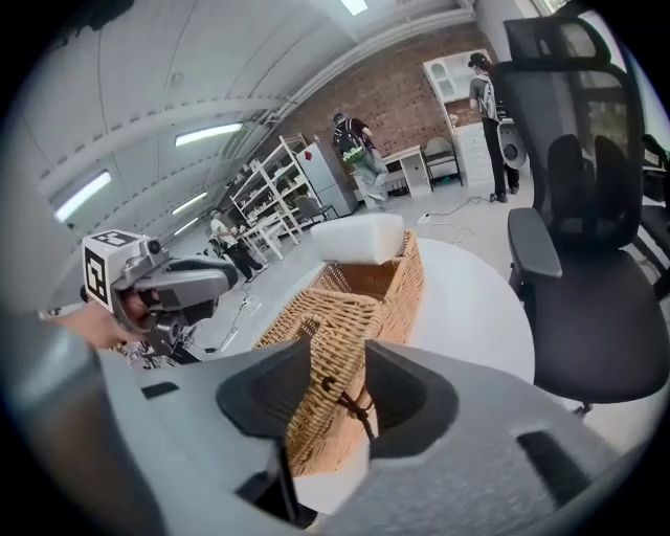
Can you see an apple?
no
